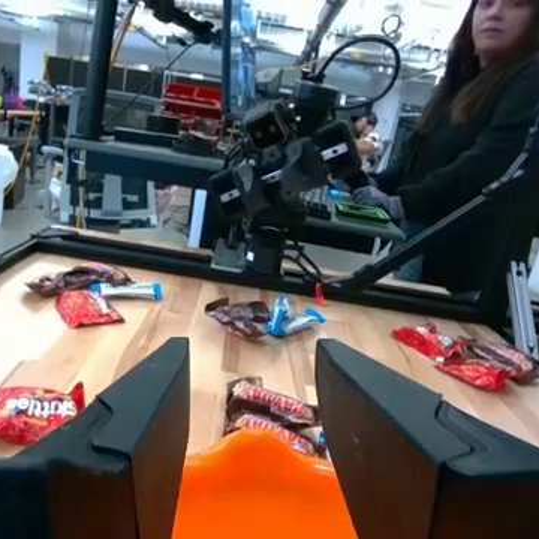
Give the up/down error between the gripper's forward axis and the brown candy bar at column 252, row 399, measured in the wrist camera view.
a. 7.3 inches up
b. 7.3 inches down
=> b
